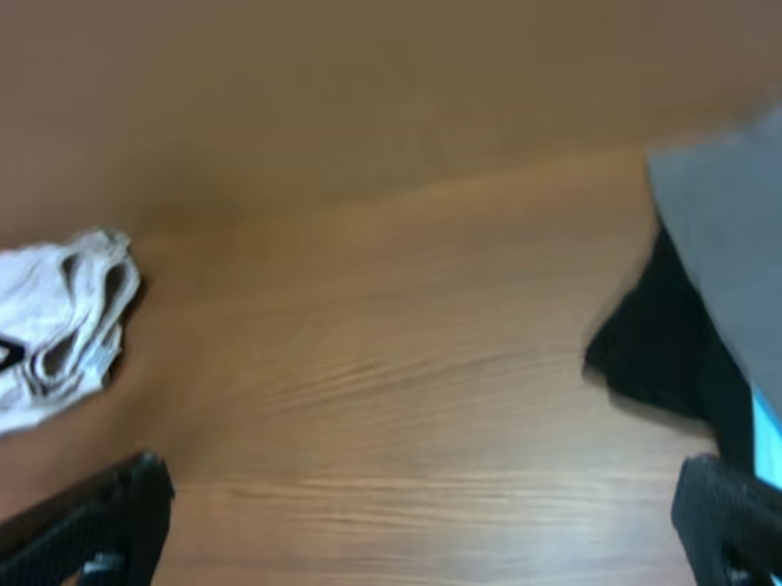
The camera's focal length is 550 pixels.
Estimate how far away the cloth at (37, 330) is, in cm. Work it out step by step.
Real size ≈ 24.7 cm
Edge pixels: (18, 429), (55, 245)
Size in pixels = √((55 - 18)² + (429 - 245)²) = 188 px
Distance from the camera = focal length × real size / size in pixels = 550 × 24.7 / 188 = 72.3 cm
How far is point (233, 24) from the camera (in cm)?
52.1
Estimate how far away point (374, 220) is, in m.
0.712
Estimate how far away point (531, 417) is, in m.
0.518
